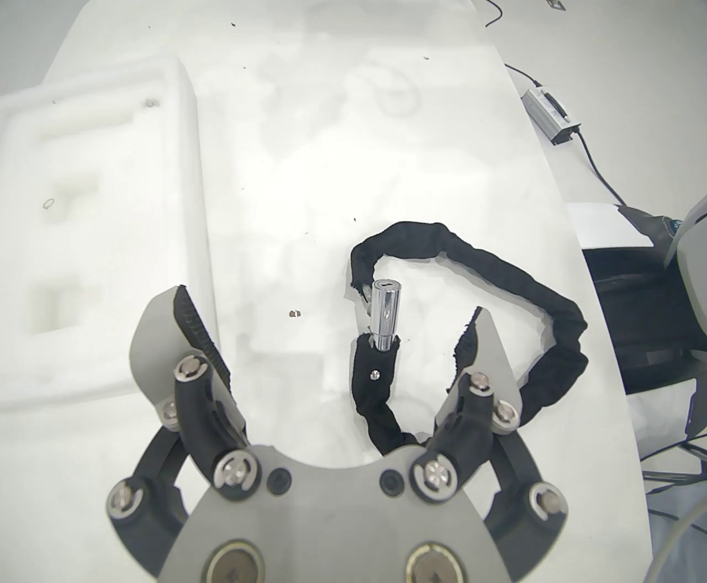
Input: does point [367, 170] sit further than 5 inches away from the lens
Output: yes
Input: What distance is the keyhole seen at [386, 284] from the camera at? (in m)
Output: Roughly 0.172 meters from the viewpoint.
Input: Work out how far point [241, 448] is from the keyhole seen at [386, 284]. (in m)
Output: Straight line: 0.128 meters.
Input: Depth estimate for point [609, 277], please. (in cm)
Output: It's 59.8 centimeters away.
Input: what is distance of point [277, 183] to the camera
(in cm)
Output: I'd say 25.4 centimeters.
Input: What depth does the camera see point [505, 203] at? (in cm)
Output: It's 26.6 centimeters away.
